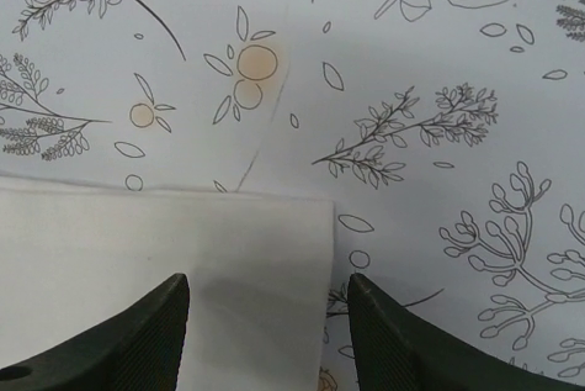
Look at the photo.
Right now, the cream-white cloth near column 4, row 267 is 101 mm from the gripper tips.
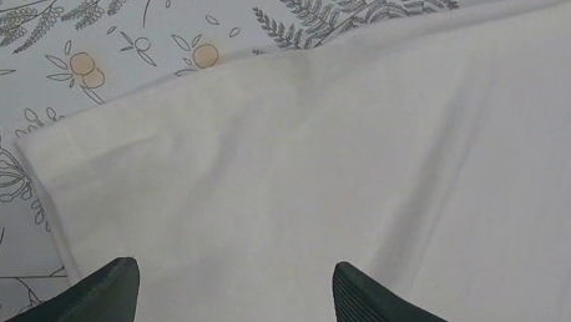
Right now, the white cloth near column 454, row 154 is 184 mm from the gripper tips.
